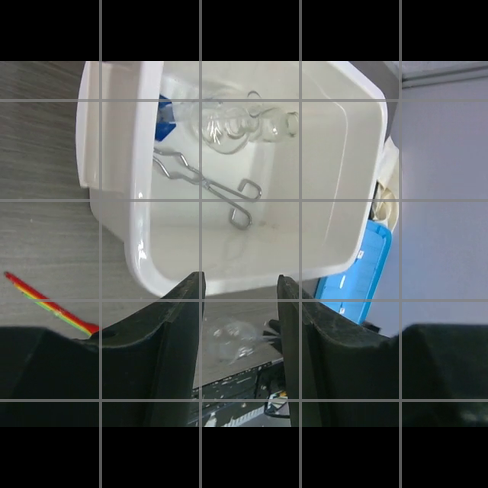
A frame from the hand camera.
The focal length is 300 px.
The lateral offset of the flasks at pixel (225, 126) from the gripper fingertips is 0.9 inches to the left.
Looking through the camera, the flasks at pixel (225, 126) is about 14.1 inches away.
